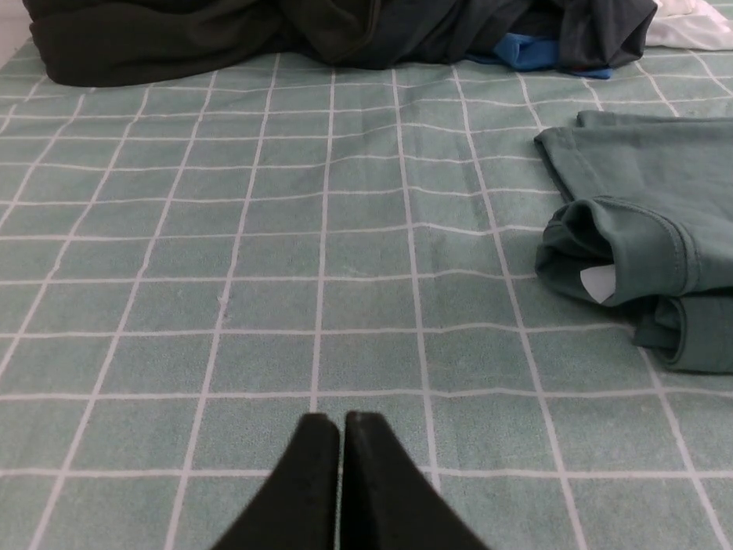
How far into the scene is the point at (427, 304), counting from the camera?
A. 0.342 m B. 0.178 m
A.
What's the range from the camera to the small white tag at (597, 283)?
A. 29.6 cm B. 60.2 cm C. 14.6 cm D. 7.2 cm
A.
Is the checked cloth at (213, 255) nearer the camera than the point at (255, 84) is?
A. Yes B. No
A.
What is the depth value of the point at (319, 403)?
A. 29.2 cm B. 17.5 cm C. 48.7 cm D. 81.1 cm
A.
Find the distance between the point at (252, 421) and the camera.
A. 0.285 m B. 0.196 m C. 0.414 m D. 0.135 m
A.
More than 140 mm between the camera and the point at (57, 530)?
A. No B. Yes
B.
